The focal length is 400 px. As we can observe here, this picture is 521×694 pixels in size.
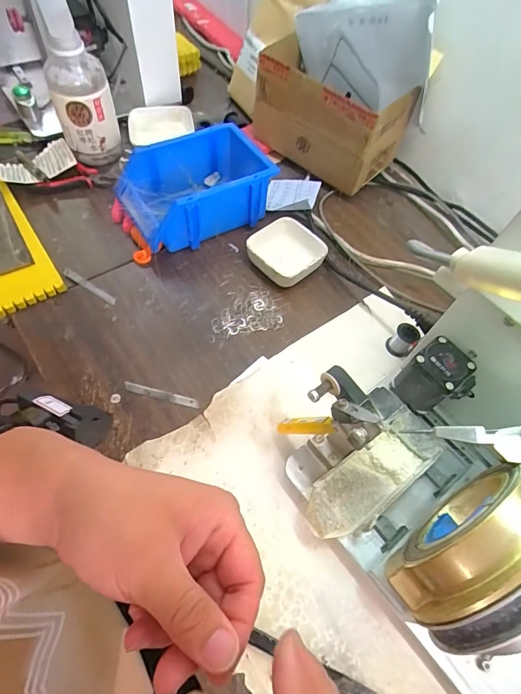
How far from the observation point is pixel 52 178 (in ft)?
1.848

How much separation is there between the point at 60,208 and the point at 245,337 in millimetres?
334

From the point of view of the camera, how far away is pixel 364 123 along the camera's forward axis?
49.4 cm

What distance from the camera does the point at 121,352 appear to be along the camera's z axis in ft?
1.460

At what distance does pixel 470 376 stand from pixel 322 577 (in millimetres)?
214

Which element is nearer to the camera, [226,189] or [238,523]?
[238,523]

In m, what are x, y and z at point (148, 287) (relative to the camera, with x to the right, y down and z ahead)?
(-0.138, -0.073, 0.493)

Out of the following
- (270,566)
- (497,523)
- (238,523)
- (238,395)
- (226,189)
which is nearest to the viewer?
(497,523)

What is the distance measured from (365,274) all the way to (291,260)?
10.3cm

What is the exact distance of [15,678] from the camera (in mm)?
242

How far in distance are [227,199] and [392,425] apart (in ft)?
1.071

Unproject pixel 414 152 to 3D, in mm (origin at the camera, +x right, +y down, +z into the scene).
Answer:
(236, -298, 612)

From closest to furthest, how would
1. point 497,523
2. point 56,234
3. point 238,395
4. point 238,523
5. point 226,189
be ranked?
1. point 497,523
2. point 238,523
3. point 238,395
4. point 226,189
5. point 56,234

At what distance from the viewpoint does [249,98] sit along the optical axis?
2.417 feet

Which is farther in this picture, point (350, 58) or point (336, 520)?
point (350, 58)

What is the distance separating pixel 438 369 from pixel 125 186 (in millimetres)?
444

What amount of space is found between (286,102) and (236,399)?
0.437 m

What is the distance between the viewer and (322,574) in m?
0.347

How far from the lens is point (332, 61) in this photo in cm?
56.8

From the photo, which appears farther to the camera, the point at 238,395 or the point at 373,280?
the point at 373,280

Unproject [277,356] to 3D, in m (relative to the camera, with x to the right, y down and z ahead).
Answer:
(0.019, 0.011, 0.447)

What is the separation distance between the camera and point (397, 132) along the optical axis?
1.798 ft

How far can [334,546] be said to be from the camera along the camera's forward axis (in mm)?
356
